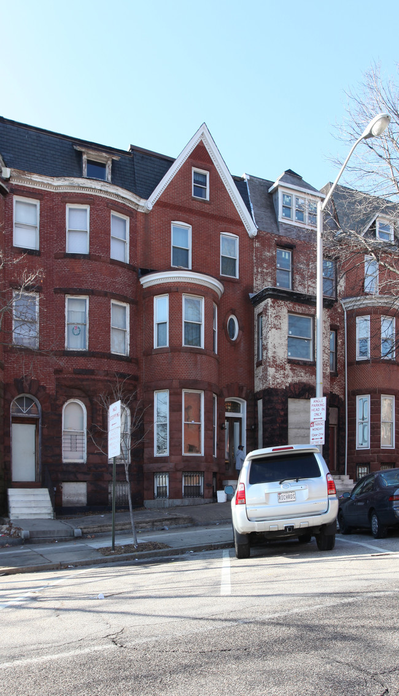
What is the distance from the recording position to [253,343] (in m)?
26.4

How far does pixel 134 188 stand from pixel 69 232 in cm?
353

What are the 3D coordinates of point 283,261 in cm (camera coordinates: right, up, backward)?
(350, 356, -2794)

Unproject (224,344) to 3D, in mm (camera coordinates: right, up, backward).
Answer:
(964, 116, -25516)

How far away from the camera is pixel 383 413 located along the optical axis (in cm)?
2714

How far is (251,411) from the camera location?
25906 millimetres

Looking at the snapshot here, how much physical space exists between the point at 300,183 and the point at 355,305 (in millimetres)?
6370

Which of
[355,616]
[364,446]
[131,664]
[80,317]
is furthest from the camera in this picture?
[364,446]

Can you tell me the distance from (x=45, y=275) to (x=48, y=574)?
12648 mm

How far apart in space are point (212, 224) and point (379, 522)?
52.2 feet

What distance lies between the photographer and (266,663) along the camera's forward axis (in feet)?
16.3

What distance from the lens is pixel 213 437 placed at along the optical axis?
77.2 feet

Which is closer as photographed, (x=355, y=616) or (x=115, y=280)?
(x=355, y=616)

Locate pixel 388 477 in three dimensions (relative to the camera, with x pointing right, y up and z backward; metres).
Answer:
(3.76, -2.56, -13.38)

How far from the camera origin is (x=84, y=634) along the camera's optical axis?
245 inches

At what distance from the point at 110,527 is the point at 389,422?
1427cm

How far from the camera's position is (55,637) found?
6.21m

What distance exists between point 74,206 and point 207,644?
19.3 metres

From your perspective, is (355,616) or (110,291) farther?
(110,291)

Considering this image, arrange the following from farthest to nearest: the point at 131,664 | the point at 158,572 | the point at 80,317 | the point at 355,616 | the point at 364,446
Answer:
the point at 364,446 > the point at 80,317 > the point at 158,572 > the point at 355,616 > the point at 131,664

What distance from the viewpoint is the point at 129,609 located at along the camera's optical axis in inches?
286

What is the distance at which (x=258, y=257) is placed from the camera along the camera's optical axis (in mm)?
27109

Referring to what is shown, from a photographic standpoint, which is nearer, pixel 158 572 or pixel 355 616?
pixel 355 616
